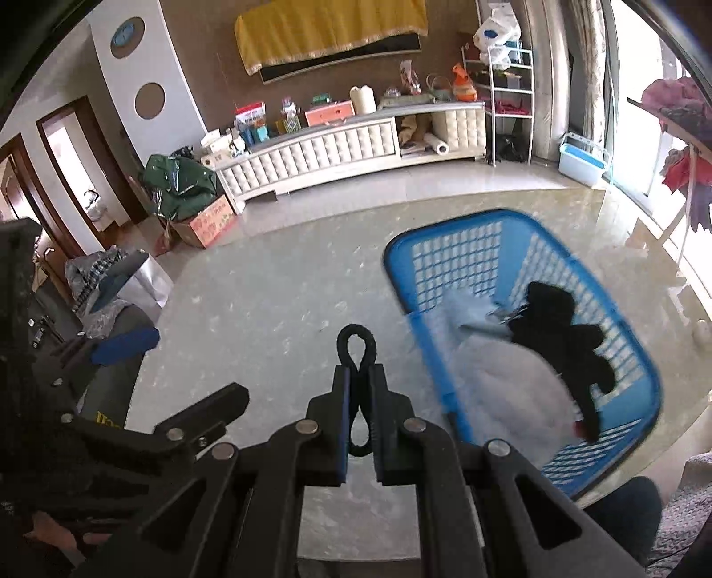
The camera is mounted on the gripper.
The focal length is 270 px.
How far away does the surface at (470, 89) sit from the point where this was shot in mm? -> 1099 millimeters
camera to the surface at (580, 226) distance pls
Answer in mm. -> 402 millimeters
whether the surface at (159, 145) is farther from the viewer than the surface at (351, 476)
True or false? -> true
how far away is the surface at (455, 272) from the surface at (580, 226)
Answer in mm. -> 375 millimeters
